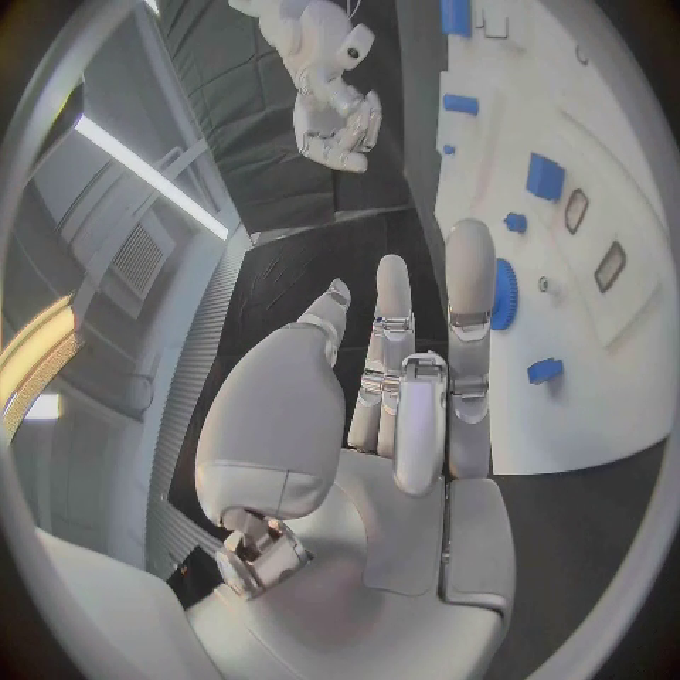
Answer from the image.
Question: I want to know how far the point at 214,322 is from the gear at 505,293. Reply in plain English.
Answer: Somewhere around 158.8 cm.

Question: Say the depth of the gear at 505,293. Reply in plain English.
Answer: Somewhere near 14.3 cm.

Question: How far off is the point at 364,309 from whoever took this picture? Reply in plain English.
Answer: 84.3 cm or so.

Question: Check: the point at 214,322 nearer than 60 cm to camera?
Answer: No.

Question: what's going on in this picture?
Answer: a fisheye wrist view shows a pale robot hand in front, with another robot hand across from it and a white surface holding several blue parts on the right.

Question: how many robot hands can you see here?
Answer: there are two robot hands in view.

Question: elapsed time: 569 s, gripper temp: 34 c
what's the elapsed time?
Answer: the elapsed time is 569 s.

